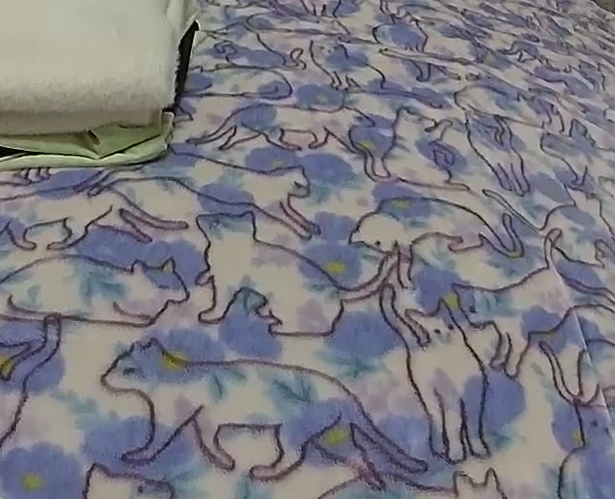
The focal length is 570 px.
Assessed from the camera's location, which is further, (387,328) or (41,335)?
(387,328)

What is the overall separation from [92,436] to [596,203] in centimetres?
47.4

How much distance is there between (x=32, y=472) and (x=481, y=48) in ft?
2.25

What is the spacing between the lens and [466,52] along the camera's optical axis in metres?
0.67

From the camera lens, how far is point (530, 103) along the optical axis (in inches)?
23.41

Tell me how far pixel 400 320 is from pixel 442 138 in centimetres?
23.2

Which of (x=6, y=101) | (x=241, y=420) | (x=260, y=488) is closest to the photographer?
(x=260, y=488)

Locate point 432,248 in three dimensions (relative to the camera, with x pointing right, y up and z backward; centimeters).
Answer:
(8.8, 0.3, -39.7)

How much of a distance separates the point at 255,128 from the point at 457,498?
32.7cm

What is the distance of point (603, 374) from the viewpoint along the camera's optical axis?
0.34 metres

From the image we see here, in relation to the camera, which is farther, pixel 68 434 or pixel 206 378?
pixel 206 378

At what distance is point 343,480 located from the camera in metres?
0.25

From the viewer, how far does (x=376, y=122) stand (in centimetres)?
50.5

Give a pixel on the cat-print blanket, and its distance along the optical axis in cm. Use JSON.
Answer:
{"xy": [256, 311], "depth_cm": 31.9}

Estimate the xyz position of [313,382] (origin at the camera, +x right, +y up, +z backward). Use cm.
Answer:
(0.4, -6.8, -29.1)

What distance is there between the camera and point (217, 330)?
0.30 metres

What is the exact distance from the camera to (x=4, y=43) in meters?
0.38

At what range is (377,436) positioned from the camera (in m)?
0.27
